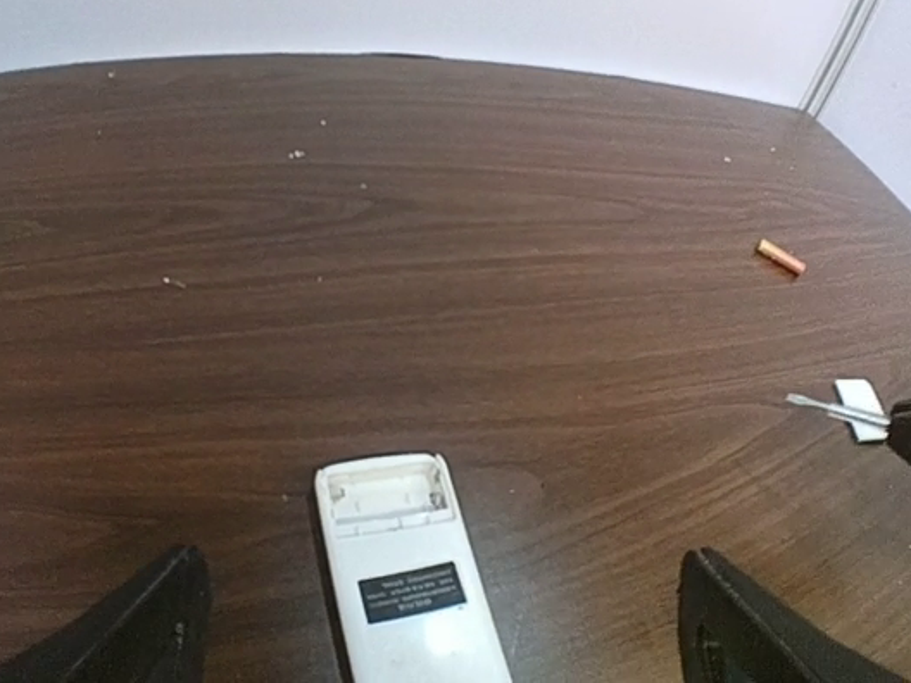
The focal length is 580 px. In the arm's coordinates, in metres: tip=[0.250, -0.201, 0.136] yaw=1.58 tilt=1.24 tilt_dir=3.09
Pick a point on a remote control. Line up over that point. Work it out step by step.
Remote control: at (397, 563)
Going straight down, the gripper lands at: (381, 669)
Offset right in the picture ≈ 0.003 m
Offset up in the picture ≈ 0.041 m
Picture right, in the arm's axes = (cos(yaw), sin(yaw)) = (cos(1.58), sin(1.58)) = (-0.009, 1.000)
Picture up, in the arm's axes = (-sin(yaw), cos(yaw)) = (-1.000, -0.009)
Move = offset right * picture right + offset up * picture up = 0.003 * (-0.009, 1.000) + 0.041 * (-1.000, -0.009) = (-0.041, 0.003) m
Goal = tip + move = (0.250, -0.201) + (-0.041, 0.003) = (0.209, -0.198) m
Distance to move = sqrt((-0.041)^2 + 0.003^2) = 0.041 m
Already lined up (within 0.02 m)? 0.041 >= 0.02, so no
